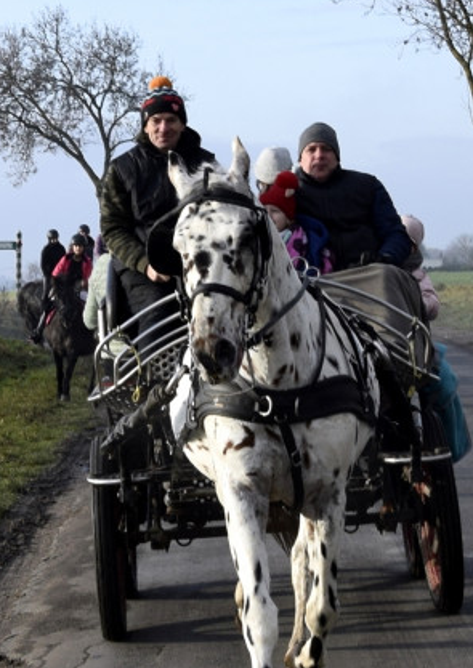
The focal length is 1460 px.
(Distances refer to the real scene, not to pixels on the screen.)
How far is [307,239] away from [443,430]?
1.22 metres

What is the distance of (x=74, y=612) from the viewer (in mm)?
8198

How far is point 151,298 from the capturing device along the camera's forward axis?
26.0 ft

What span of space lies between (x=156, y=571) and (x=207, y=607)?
116cm

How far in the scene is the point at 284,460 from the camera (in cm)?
580

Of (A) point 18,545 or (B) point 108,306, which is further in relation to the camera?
(A) point 18,545

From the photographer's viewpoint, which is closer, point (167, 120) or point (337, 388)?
point (337, 388)

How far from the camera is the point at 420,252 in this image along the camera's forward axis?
9739 millimetres

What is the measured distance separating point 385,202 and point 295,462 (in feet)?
8.44

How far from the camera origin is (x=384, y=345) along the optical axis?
7096 millimetres

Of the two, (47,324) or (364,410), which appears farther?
(47,324)

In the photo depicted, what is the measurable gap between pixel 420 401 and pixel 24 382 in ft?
52.1

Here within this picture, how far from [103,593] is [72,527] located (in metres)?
3.70

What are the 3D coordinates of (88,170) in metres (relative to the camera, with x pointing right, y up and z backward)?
(-5.31, 5.89, -52.42)

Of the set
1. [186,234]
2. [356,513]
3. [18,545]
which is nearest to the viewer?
[186,234]

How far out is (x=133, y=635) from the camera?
7.56 m

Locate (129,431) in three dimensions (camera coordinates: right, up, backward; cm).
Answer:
(-53, -48, -725)

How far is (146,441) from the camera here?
24.3 feet

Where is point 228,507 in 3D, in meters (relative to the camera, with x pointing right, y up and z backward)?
(-0.03, -0.68, -5.76)

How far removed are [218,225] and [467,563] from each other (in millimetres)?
4094

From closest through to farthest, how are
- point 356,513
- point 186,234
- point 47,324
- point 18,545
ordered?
point 186,234 < point 356,513 < point 18,545 < point 47,324

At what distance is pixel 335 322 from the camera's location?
6.44 metres

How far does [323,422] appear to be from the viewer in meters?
5.87
